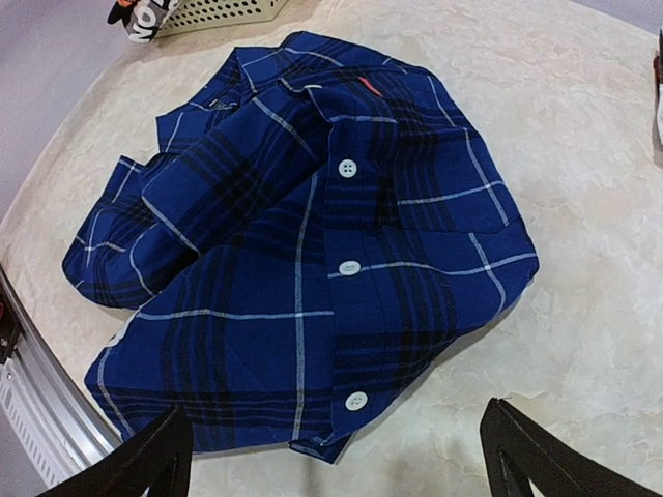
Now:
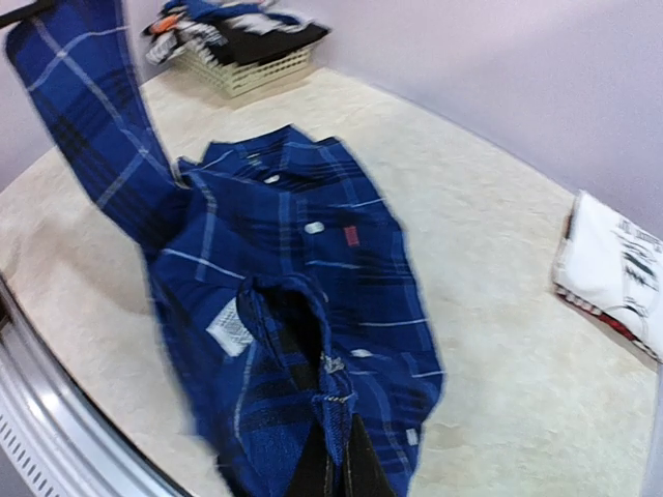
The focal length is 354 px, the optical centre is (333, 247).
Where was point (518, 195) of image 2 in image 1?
[581, 39]
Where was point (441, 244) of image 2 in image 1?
[487, 115]
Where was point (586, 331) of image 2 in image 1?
out of view
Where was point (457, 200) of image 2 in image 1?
[498, 56]
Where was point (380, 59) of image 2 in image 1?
out of view
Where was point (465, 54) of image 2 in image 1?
out of view
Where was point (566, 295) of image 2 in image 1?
out of view
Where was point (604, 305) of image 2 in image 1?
out of view
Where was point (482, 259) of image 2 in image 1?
[550, 126]
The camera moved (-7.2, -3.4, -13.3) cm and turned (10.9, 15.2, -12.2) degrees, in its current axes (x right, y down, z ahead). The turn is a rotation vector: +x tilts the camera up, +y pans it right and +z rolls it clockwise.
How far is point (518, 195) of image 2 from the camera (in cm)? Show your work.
Same point in image 1: (581, 39)
Lens distortion: too large to triangulate
Depth ~ 53.8 cm
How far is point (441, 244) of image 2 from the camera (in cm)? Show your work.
Same point in image 1: (487, 115)
Lens distortion: too large to triangulate
Depth ~ 46.1 cm
